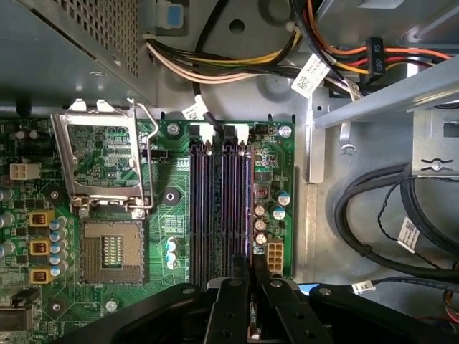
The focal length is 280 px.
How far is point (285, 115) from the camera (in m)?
0.193
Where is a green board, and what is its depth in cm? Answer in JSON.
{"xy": [101, 148], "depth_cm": 18.0}
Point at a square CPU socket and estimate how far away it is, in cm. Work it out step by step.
Position in the image: (112, 245)
Opposite edges: (81, 252), (143, 252)
Size in the image = 143 - 81 = 62 px
Actual size: about 4.0 cm
Depth = focal length * actual size / size in the image = 280 * 4.0 / 62 = 18.1 cm
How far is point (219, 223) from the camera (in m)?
0.179
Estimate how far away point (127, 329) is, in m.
0.080
